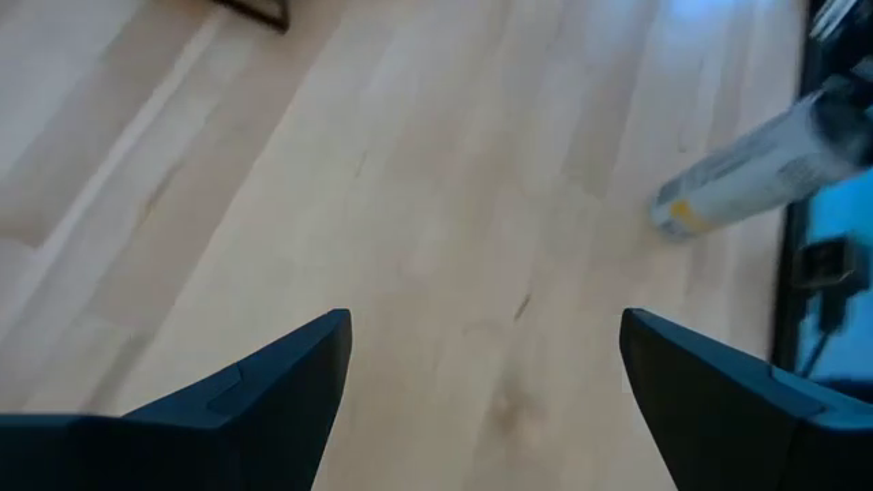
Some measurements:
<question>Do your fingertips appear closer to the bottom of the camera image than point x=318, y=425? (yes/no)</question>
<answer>No</answer>
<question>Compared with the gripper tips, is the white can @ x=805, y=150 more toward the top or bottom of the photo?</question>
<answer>Top</answer>
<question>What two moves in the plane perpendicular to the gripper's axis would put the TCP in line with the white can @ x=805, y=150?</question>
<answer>Right: 20.9 cm, up: 2.2 cm</answer>
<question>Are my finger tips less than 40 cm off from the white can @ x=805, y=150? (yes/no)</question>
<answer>Yes</answer>
